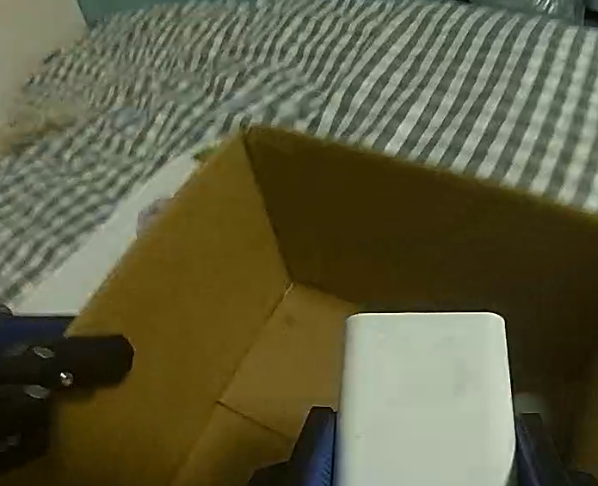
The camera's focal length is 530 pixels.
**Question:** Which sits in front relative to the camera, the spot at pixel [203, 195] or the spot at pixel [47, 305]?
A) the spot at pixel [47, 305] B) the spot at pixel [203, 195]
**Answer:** B

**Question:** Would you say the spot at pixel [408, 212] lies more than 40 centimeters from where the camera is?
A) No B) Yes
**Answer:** A

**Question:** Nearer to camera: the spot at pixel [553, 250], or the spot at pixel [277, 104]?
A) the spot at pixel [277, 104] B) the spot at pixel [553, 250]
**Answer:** B

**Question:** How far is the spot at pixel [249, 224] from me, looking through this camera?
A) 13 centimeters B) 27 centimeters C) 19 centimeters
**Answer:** B

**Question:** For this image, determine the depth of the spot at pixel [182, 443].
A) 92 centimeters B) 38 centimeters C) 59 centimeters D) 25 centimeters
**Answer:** D

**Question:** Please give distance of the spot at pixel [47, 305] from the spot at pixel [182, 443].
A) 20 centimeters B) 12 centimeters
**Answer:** B

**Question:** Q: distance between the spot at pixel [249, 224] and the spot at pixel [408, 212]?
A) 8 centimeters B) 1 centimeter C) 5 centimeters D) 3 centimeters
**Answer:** A

